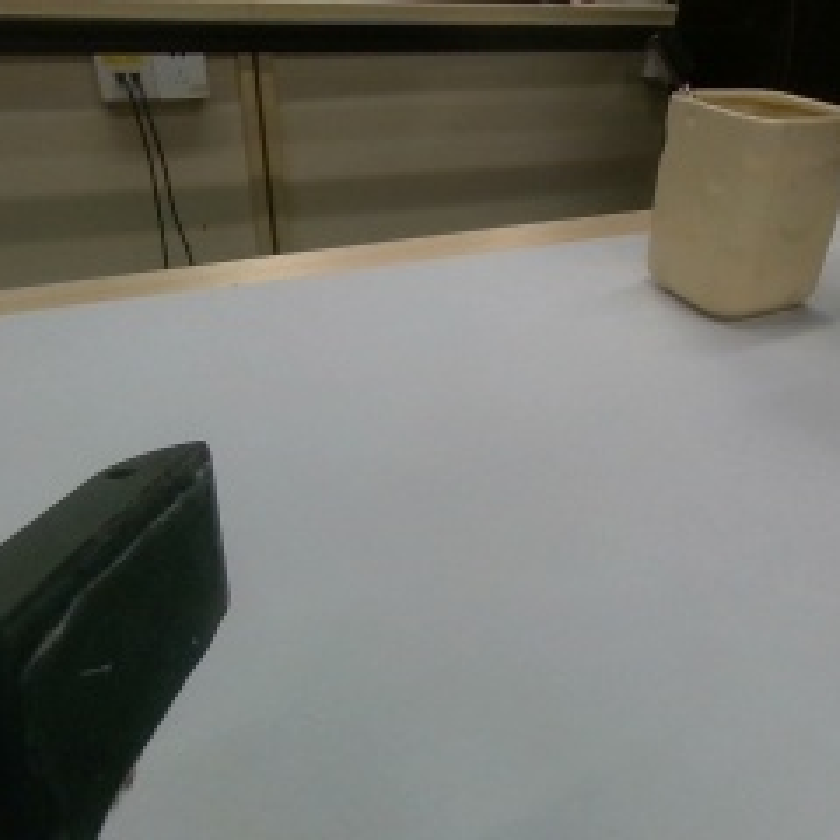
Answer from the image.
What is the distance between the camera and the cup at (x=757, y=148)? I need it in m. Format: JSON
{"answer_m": 0.370}

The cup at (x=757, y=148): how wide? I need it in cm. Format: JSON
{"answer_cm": 9.7}

